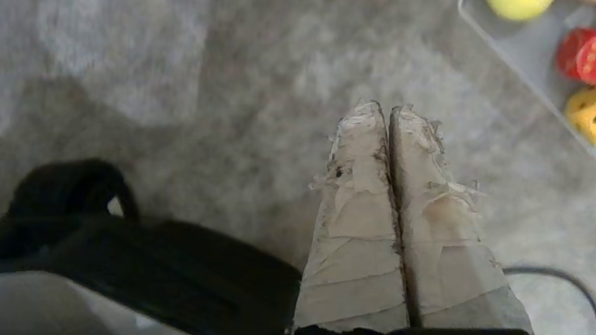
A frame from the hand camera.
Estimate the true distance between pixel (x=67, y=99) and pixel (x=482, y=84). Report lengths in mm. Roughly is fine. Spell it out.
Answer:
four hundred sixty-eight millimetres
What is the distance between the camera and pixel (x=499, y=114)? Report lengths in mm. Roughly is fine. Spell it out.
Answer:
four hundred sixty-three millimetres
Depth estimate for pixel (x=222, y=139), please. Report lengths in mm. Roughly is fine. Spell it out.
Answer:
five hundred twenty-two millimetres
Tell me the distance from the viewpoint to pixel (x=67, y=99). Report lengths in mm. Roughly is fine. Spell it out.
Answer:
five hundred thirty millimetres
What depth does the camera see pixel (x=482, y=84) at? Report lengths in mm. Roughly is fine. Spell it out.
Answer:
four hundred fifty-four millimetres
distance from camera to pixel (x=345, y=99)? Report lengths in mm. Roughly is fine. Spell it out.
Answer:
four hundred eighty-two millimetres
